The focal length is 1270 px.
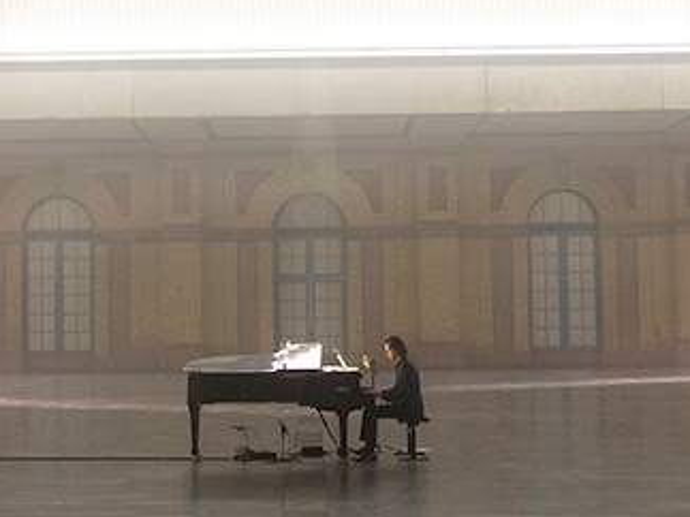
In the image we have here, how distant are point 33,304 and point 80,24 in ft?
23.5

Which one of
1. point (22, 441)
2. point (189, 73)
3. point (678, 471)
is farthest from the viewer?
point (189, 73)

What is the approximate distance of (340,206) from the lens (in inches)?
1216

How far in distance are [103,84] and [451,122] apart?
7604 mm

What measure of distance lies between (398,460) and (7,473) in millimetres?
3457

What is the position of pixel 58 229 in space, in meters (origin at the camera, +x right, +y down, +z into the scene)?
(-7.09, -0.71, 31.06)

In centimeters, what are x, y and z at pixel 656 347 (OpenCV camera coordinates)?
(755, 214, 3104)

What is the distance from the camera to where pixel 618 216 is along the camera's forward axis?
3113cm

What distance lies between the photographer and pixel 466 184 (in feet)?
101

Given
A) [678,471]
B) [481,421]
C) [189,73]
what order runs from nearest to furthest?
[678,471] < [481,421] < [189,73]

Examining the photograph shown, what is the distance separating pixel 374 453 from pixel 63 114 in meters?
17.1

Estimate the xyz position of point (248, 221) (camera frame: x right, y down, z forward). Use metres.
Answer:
(-2.35, -0.91, 30.69)

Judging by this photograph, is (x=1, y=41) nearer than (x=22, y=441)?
No

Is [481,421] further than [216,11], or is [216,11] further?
[216,11]

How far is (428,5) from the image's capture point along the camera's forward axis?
2852 centimetres

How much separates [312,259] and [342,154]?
266 centimetres

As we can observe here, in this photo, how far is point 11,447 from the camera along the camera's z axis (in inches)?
497

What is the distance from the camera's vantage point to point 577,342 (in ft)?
102

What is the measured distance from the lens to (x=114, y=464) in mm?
11188

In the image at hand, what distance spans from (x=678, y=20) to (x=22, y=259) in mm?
16544

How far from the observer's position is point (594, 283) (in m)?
31.2

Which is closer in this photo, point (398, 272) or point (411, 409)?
point (411, 409)

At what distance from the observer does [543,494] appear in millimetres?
9307
